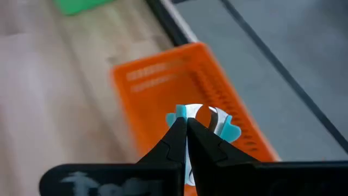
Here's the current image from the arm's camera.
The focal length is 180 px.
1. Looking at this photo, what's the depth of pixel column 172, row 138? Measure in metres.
0.08 m.
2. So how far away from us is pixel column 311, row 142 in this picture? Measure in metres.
1.11 m.
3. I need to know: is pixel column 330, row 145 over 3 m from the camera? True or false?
False.
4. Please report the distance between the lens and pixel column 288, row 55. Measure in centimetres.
141 cm.
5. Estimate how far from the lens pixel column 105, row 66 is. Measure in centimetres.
24 cm.
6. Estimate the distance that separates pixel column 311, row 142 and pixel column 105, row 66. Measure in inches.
53 in.
